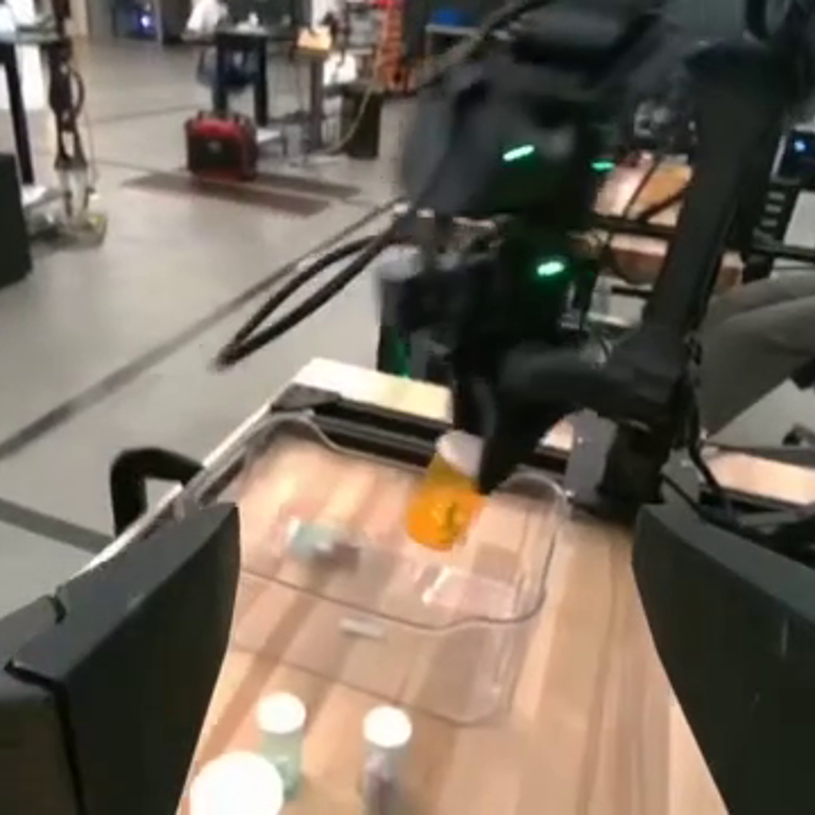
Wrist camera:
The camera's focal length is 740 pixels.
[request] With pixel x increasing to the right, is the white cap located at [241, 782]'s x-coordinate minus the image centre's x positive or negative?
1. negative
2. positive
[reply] 1
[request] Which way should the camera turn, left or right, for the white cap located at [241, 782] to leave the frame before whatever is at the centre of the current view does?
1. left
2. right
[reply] 2
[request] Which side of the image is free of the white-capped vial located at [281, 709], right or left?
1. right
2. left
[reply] 1
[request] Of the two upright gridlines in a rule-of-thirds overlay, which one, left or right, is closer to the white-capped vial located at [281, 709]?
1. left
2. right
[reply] 1
